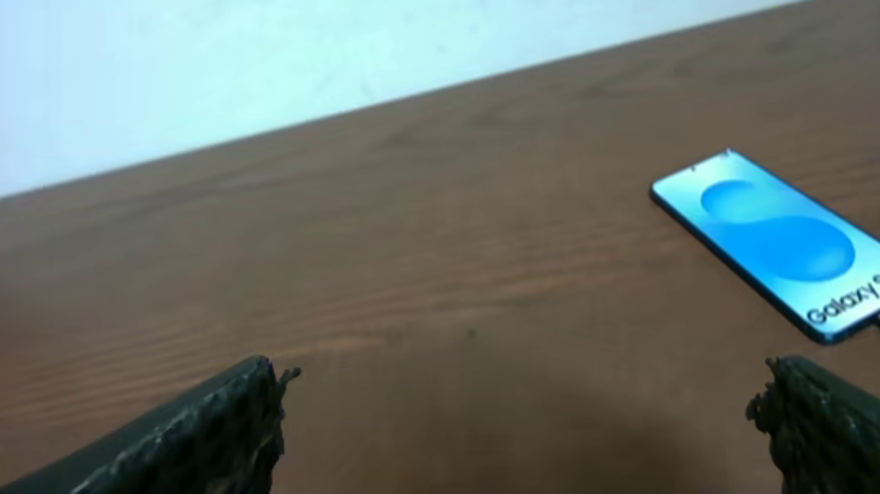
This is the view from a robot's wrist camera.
How far left/right must the TCP travel to sit in line with the phone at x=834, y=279? In centimetres, please.
The left/right displacement of the phone relative to the tool tip is 16.6 centimeters to the right.

How much reach is still needed along the approach axis to get level with the phone? In centimetres, please.
The approach depth from the fingertips to the phone is about 16.1 centimeters.

